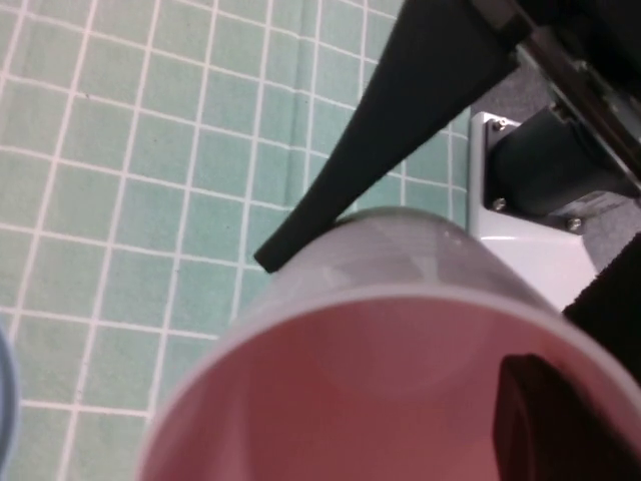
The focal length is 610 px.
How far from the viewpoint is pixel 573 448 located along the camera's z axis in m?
0.079

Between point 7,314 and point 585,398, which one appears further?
point 7,314

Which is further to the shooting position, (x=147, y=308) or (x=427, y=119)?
(x=147, y=308)

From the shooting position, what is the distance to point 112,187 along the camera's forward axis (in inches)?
14.58

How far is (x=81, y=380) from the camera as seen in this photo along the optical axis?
0.333 m

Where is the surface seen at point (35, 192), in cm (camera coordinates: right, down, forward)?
(-16.5, -3.1, 35.3)

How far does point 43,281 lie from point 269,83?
20.2cm

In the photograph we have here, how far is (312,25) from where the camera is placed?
465 mm

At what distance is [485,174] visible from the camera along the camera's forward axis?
1.540ft

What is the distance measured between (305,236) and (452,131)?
0.380m

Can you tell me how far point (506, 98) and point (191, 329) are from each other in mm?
330

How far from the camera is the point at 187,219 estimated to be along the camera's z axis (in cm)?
38.2

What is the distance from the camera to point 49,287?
1.118ft

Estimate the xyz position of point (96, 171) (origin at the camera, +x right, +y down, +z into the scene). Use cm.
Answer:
(-13.6, -4.5, 37.0)

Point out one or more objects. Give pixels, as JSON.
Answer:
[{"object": "cup", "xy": [381, 331]}]

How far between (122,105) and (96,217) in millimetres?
78

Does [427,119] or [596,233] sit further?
[596,233]

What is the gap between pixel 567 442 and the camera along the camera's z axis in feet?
0.266
